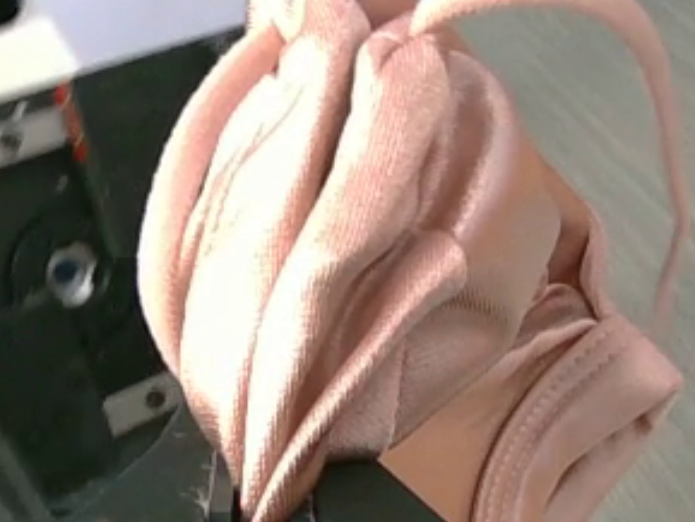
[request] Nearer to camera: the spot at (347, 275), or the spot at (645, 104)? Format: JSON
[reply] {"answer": "spot at (347, 275)"}
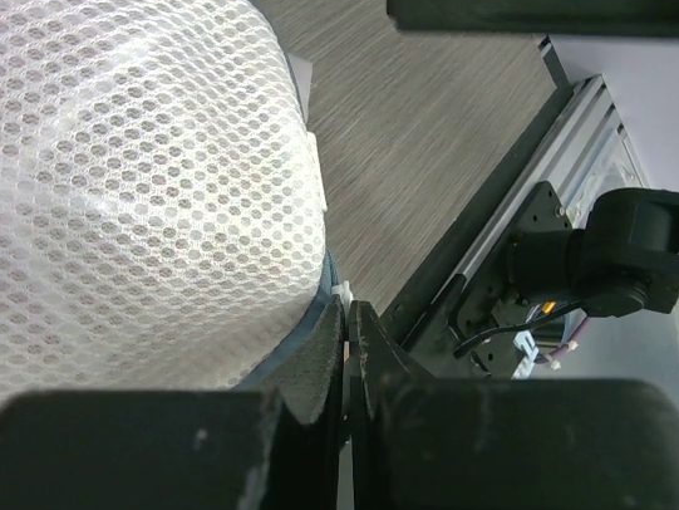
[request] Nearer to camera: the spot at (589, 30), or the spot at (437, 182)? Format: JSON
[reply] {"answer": "spot at (589, 30)"}
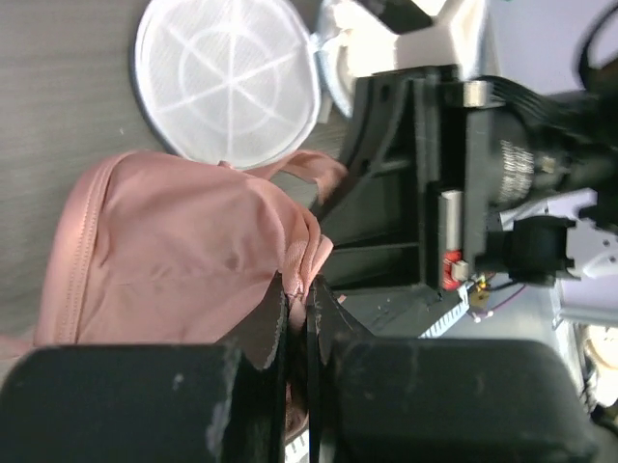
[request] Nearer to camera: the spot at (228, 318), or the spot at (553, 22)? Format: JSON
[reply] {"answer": "spot at (228, 318)"}
